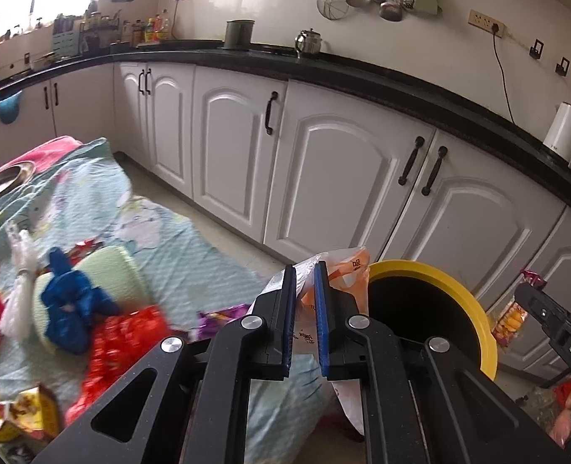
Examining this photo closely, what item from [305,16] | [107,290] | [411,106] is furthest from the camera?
[305,16]

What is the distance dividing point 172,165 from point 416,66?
45.72 inches

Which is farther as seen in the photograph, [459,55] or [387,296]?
[459,55]

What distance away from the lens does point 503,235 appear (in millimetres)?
466

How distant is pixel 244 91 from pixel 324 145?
30.5 cm

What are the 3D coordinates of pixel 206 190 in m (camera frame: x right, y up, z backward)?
(-0.326, 0.168, -1.021)

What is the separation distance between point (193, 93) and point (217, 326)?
89.0cm

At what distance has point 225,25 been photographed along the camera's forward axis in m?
1.149

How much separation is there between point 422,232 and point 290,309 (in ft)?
2.037

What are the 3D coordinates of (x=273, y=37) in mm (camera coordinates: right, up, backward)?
(-81, 998, -1060)

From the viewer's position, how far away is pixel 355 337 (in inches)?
2.82

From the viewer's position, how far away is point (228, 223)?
1.039m

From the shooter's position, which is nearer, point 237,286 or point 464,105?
point 237,286

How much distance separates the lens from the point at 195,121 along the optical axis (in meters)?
0.860

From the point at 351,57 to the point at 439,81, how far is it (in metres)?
0.410

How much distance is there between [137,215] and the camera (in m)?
0.301

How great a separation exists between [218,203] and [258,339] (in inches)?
39.05

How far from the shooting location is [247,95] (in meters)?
0.685

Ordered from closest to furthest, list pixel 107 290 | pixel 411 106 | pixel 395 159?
1. pixel 107 290
2. pixel 411 106
3. pixel 395 159

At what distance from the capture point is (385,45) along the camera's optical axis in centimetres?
82.4

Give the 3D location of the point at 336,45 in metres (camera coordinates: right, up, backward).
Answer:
(0.223, 0.846, -0.933)

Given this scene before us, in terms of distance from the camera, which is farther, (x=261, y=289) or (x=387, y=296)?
(x=387, y=296)

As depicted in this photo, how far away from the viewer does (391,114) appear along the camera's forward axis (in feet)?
1.647
